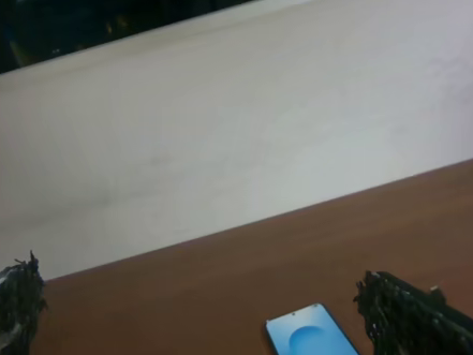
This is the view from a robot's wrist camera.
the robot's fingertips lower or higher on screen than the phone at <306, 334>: higher
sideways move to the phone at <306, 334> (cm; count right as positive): +11.0
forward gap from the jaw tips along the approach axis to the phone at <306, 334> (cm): 19.2
